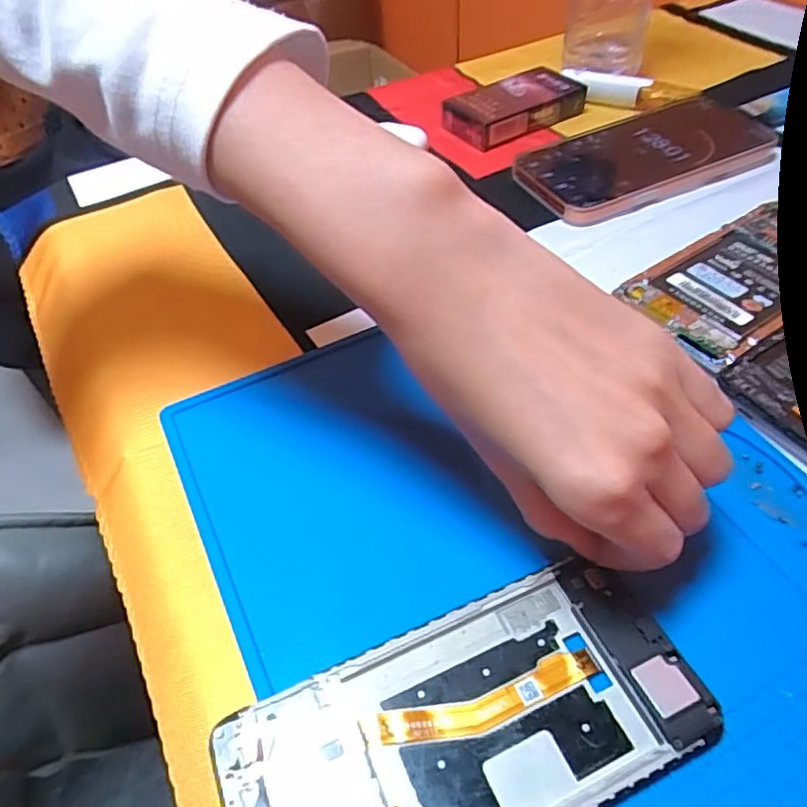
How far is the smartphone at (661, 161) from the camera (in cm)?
42.1
